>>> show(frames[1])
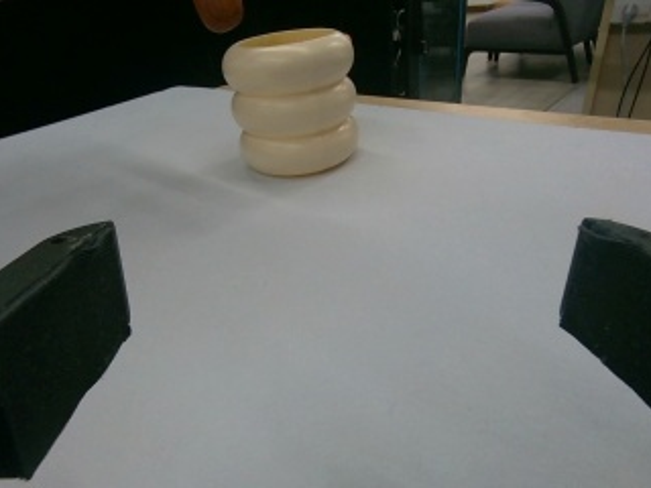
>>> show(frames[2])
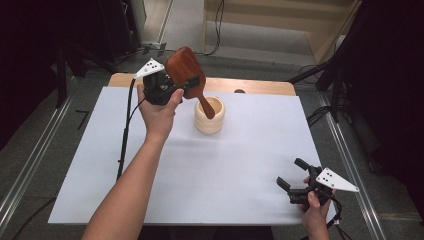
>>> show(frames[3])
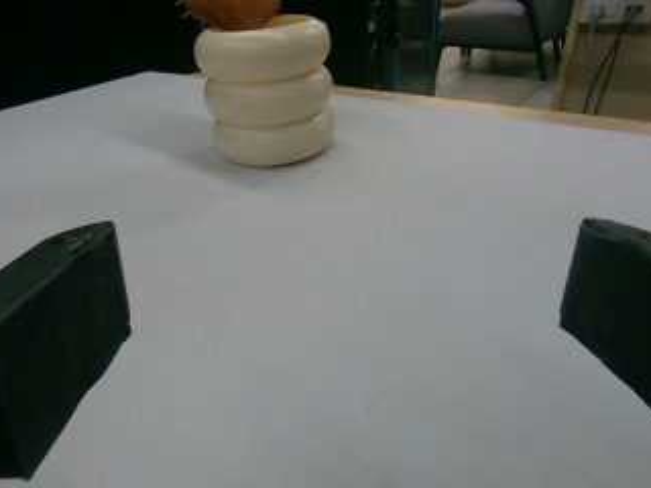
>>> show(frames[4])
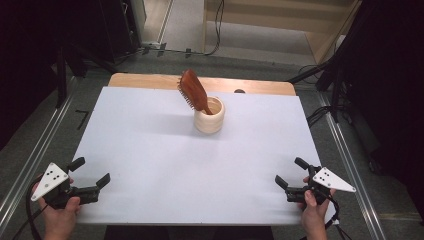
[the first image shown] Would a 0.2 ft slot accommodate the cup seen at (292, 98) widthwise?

No

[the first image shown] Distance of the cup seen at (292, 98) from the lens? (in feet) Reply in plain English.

1.1 ft.

